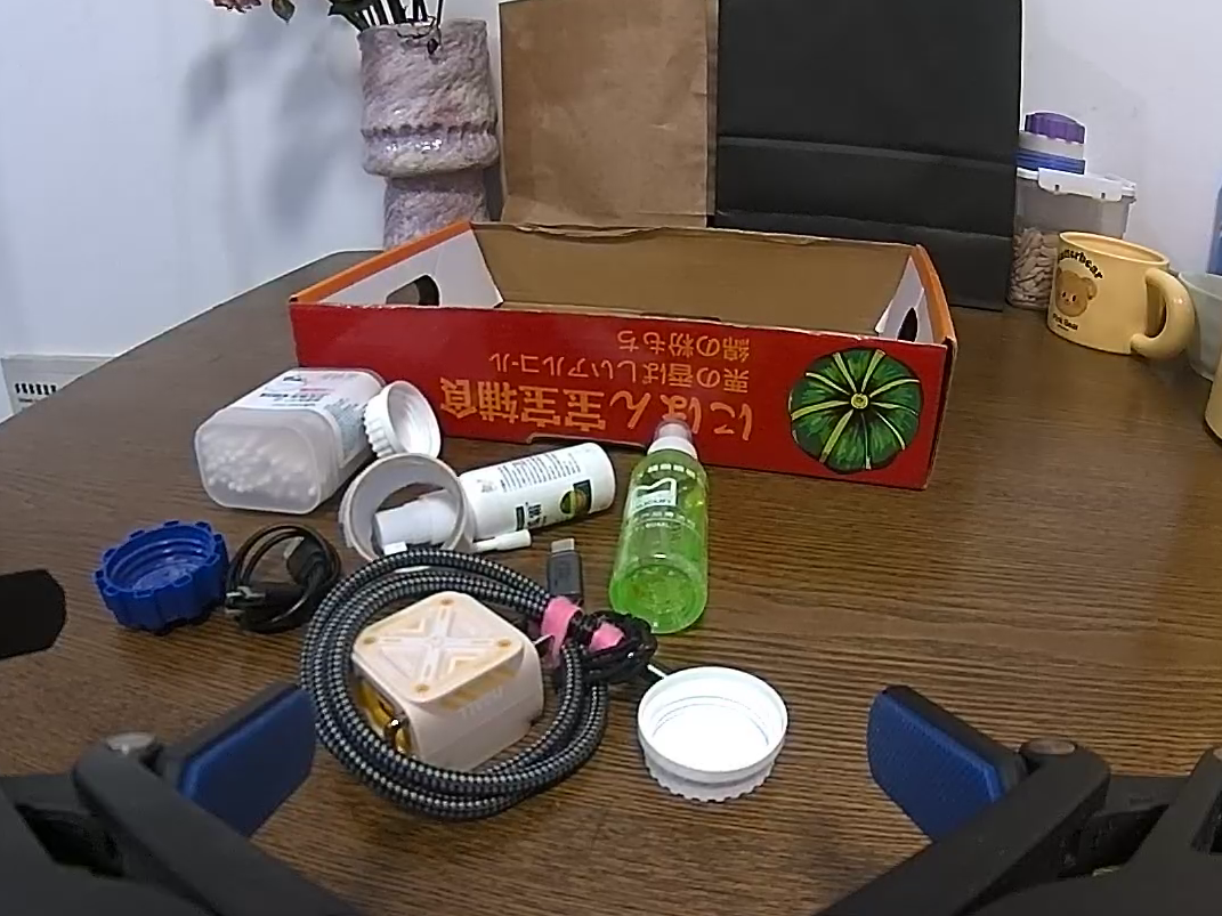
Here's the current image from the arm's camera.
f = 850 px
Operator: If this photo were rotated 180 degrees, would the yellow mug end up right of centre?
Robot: no
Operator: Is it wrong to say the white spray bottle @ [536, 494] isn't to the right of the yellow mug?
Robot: no
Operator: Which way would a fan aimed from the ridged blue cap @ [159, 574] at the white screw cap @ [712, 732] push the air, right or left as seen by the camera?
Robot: right
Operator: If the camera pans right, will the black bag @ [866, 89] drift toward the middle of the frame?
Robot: yes
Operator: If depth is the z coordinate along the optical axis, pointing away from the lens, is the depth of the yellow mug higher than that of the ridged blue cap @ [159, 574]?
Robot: yes
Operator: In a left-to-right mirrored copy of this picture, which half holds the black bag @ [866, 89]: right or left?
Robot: left
